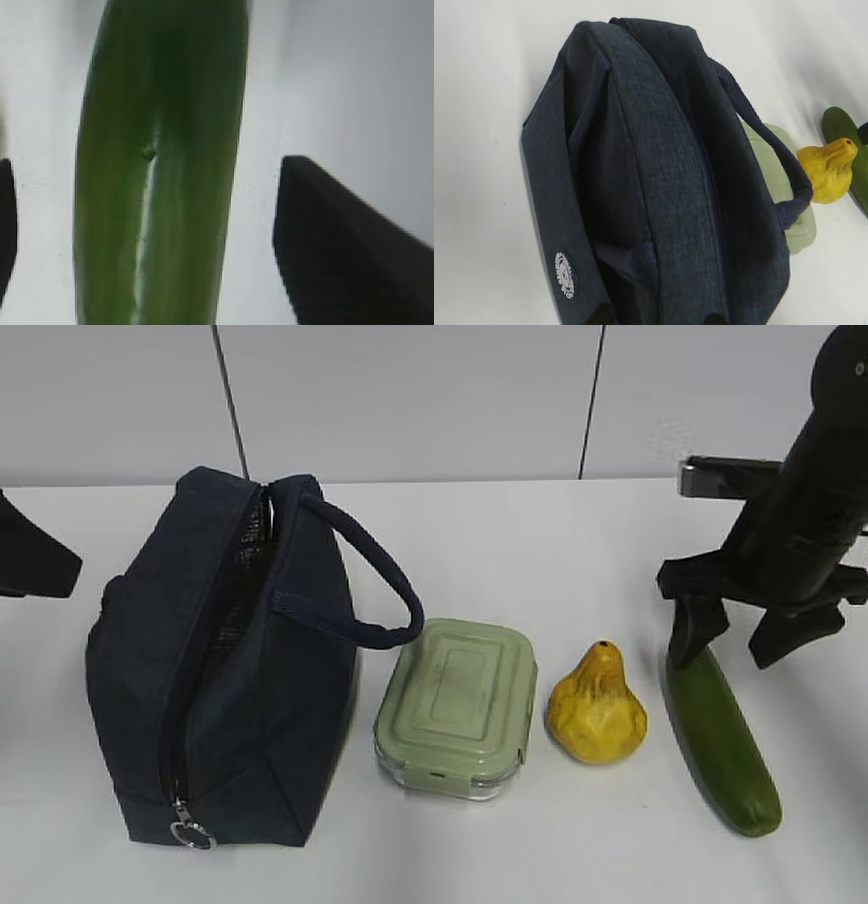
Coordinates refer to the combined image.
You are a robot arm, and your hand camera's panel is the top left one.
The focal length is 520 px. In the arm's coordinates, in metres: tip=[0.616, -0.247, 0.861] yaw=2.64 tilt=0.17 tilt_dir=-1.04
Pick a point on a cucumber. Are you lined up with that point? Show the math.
Cucumber: pixel (165, 126)
Going straight down, the gripper lands at: (152, 164)
Offset right in the image ≈ 0.003 m
Offset up in the image ≈ 0.010 m
Image right, in the arm's axes = (cos(yaw), sin(yaw)) = (cos(2.64), sin(2.64)) = (-0.877, 0.481)
Image up, in the arm's axes = (-sin(yaw), cos(yaw)) = (-0.481, -0.877)
Move = offset right × image right + offset up × image up = 0.003 × (-0.877, 0.481) + 0.010 × (-0.481, -0.877) = (-0.007, -0.007) m
Target = tip + move = (0.616, -0.247) + (-0.007, -0.007) = (0.609, -0.254) m
Length of the move = √((-0.007)² + (-0.007)²) = 0.010 m
Lined up (within 0.02 m)? 0.010 < 0.02, so yes
